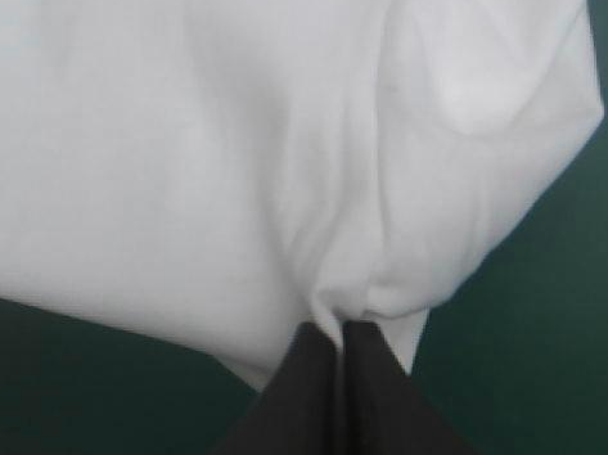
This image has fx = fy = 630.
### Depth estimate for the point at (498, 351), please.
8.6 inches.

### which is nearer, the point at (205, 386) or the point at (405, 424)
The point at (405, 424).

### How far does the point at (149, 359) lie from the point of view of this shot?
9.5 inches.

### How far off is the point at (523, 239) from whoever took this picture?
8.2 inches.

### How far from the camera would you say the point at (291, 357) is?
4.0 inches.

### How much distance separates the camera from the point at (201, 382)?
9.4 inches.

